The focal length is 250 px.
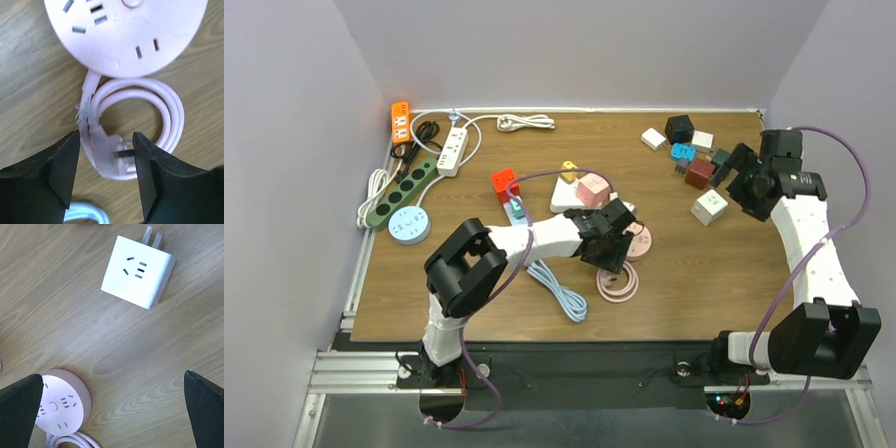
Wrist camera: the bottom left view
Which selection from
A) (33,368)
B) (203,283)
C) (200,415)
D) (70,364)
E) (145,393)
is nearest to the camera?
(200,415)

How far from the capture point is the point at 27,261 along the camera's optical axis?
36.0 cm

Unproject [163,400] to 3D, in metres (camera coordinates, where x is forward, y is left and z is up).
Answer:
(0.335, -0.073, -0.090)

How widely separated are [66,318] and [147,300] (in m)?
0.148

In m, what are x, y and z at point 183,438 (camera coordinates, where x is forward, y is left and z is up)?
(0.337, -0.102, -0.146)

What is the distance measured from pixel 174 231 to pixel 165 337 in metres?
0.128

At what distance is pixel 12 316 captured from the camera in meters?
0.389

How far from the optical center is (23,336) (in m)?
0.389

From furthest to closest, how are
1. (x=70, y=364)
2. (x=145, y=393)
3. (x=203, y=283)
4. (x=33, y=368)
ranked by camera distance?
(x=33, y=368) → (x=70, y=364) → (x=145, y=393) → (x=203, y=283)

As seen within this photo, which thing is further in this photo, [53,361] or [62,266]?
[53,361]

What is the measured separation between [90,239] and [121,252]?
89 mm

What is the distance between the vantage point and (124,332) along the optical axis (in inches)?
13.14

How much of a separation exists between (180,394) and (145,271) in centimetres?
17.4

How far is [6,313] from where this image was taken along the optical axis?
1.283ft

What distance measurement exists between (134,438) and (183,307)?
0.208 meters

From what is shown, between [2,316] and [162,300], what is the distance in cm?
25.3

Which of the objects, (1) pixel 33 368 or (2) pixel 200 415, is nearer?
(2) pixel 200 415

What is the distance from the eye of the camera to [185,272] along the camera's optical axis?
0.961 feet

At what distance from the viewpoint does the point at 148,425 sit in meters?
0.350

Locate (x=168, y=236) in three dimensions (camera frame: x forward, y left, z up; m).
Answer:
(0.291, -0.068, 0.118)

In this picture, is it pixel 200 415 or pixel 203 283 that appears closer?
pixel 200 415

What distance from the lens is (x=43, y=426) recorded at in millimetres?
378

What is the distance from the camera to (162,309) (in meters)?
0.311
